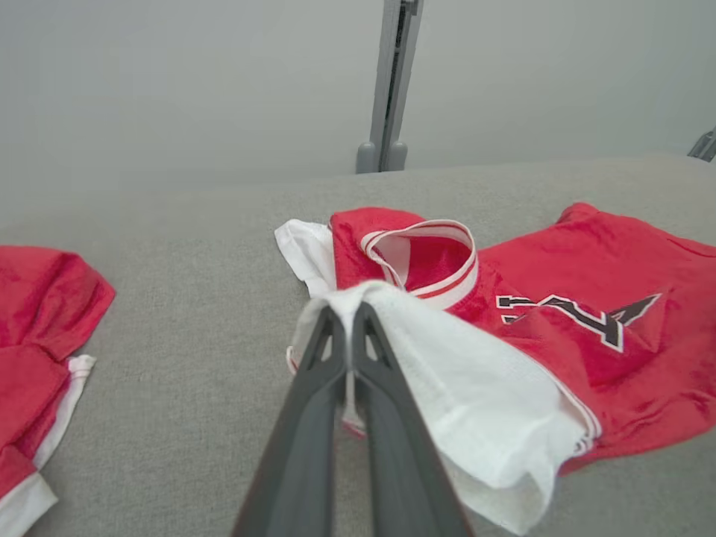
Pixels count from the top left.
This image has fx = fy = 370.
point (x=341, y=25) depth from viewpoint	61 centimeters
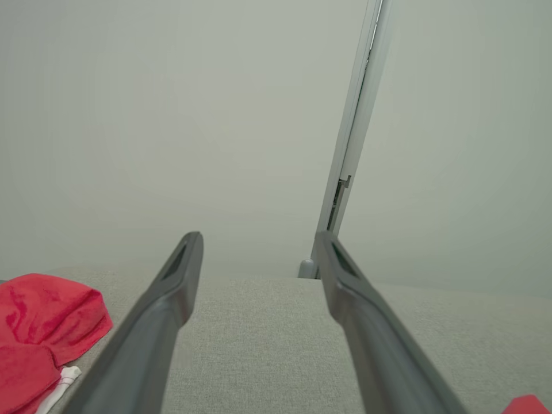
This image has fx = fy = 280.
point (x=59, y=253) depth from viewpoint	75 centimeters
